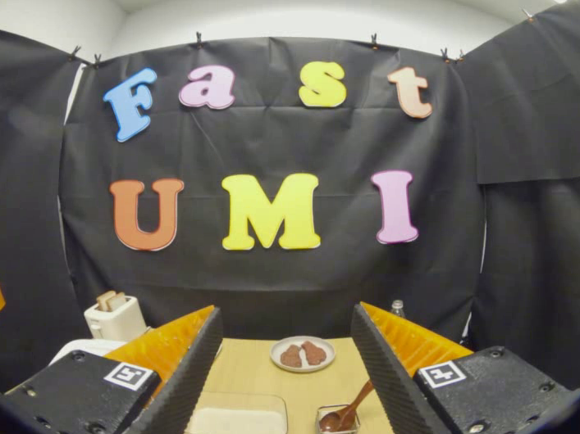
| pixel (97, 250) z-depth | 84.4 centimetres |
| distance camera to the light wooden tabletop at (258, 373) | 63.6 centimetres |
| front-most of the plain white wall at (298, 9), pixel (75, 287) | pixel (75, 287) |
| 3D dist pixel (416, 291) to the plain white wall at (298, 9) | 180.1 centimetres |
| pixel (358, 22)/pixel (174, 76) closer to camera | pixel (174, 76) |
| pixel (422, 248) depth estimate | 96.4 centimetres |
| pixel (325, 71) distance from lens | 99.7 centimetres |
